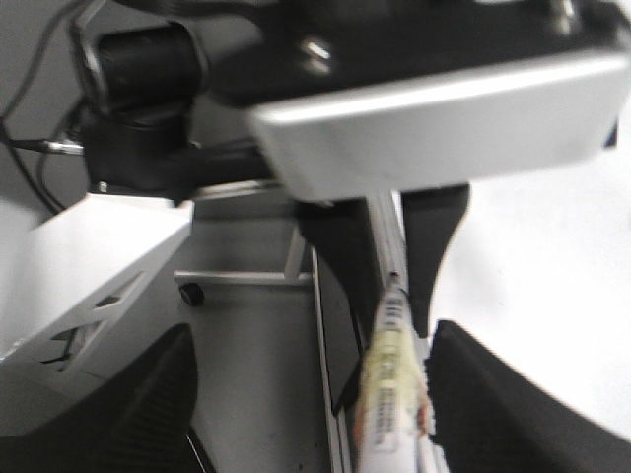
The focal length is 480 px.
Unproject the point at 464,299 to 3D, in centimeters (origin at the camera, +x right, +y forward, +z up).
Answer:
(9.0, 30.0, -4.5)

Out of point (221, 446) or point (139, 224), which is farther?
point (221, 446)

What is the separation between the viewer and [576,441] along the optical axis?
6.9cm

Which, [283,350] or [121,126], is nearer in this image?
[121,126]

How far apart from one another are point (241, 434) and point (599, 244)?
89.8 centimetres

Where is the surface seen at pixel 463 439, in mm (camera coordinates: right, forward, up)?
(29, 96, -42)

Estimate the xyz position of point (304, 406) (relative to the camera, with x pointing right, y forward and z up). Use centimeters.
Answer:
(-3.3, 103.2, -38.4)

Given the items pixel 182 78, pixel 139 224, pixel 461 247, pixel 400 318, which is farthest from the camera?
pixel 139 224

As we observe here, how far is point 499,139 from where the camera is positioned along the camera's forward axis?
0.089 metres

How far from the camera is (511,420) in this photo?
0.076m

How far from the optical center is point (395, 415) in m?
0.129

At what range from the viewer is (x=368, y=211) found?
0.170 meters

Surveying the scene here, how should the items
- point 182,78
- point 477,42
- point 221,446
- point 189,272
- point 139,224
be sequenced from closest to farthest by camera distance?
point 477,42, point 182,78, point 139,224, point 221,446, point 189,272

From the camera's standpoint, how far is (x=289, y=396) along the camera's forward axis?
41.23 inches

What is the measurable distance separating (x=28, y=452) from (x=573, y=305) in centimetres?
27.5

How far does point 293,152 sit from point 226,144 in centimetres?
9.2

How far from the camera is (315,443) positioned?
98.6cm

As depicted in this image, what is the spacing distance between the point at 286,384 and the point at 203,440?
0.200 metres

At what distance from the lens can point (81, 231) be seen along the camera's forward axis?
0.453 meters

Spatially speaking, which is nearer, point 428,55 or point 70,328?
point 428,55

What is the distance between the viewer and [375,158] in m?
0.094

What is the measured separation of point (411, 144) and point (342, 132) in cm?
1.3

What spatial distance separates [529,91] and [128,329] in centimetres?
118.2
